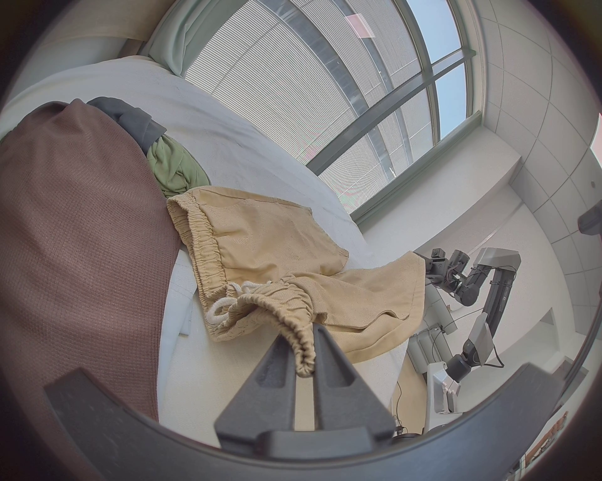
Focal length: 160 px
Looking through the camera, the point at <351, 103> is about forty-four inches away.
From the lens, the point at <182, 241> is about seven inches away.
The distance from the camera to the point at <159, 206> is six inches.
